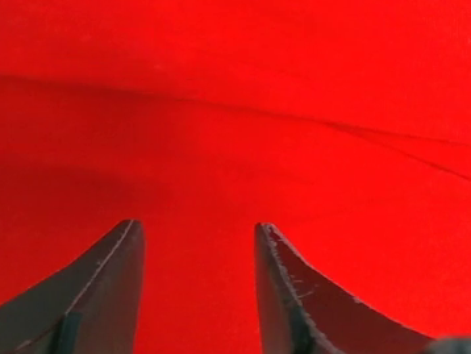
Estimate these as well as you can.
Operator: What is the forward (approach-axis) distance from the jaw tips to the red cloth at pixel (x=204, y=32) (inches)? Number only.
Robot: 3.1
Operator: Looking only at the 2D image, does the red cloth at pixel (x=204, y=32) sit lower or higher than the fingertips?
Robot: higher
